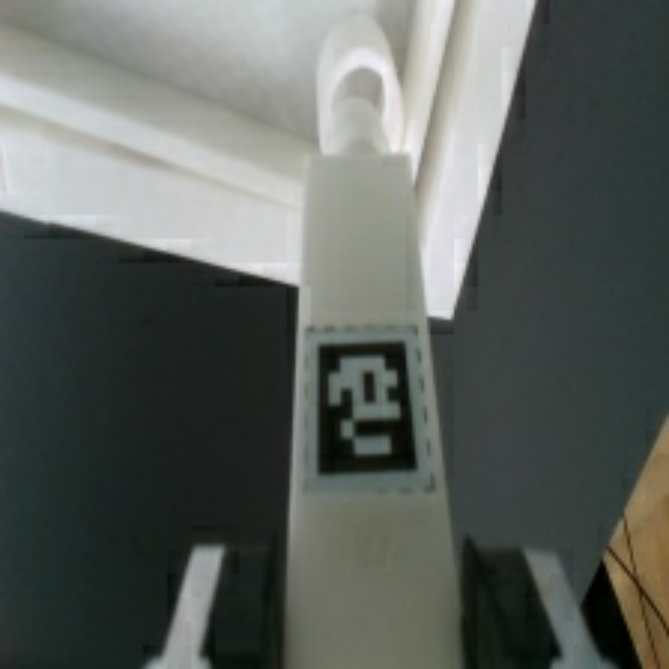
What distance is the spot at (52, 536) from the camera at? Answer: Close to 28.1 cm.
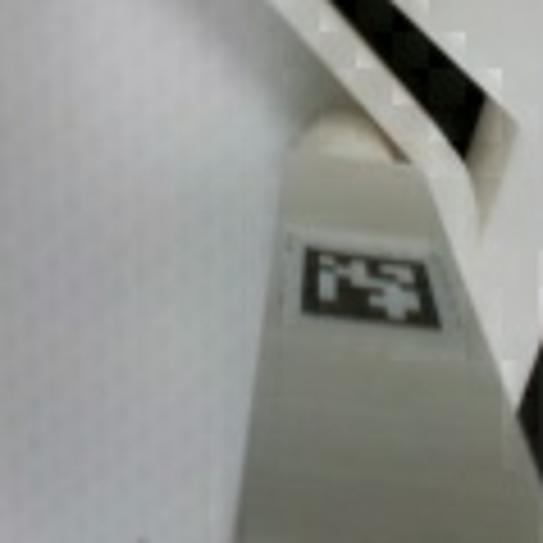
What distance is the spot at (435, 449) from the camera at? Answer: Close to 7.8 cm.
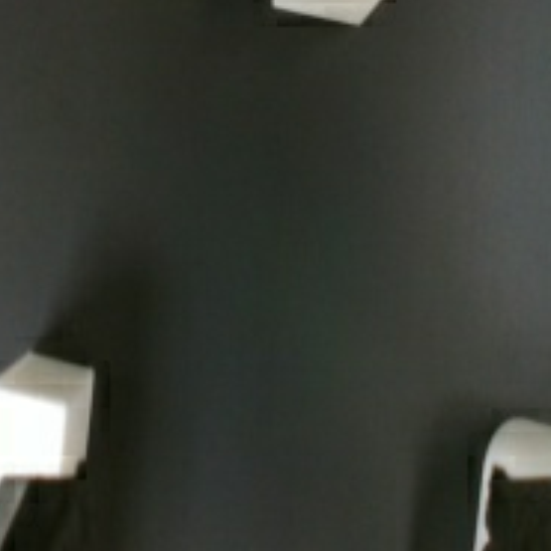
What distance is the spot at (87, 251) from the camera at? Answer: Close to 15.2 cm.
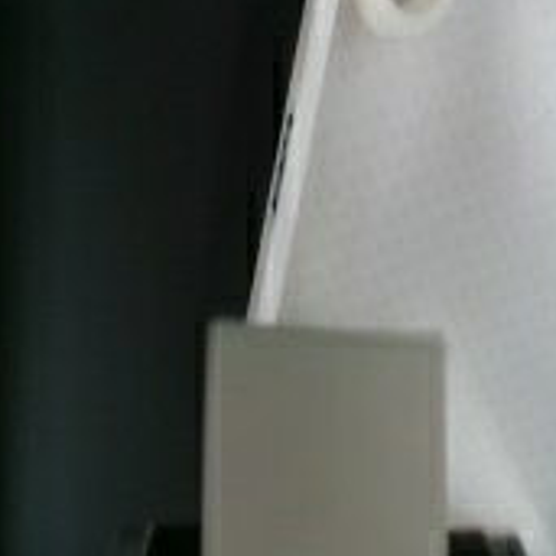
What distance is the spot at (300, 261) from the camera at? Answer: Close to 19.8 cm.
